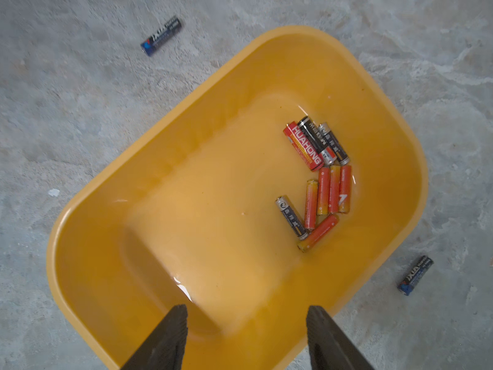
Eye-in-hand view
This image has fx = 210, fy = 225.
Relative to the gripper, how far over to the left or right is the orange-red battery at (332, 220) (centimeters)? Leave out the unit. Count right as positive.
8.1
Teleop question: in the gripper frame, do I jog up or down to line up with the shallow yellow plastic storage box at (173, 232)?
down
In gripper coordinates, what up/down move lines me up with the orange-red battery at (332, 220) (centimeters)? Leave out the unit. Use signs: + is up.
-2.2
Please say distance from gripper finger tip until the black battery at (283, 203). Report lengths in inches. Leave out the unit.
4.7
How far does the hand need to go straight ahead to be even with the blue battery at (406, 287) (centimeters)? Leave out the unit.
8.6
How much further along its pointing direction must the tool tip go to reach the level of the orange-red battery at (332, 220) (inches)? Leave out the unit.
4.2
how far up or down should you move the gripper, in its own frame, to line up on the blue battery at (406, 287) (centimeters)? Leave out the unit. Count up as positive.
-8.1
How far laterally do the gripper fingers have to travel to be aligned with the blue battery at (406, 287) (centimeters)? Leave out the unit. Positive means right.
15.9
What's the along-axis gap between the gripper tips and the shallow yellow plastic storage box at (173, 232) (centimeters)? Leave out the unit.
9.9
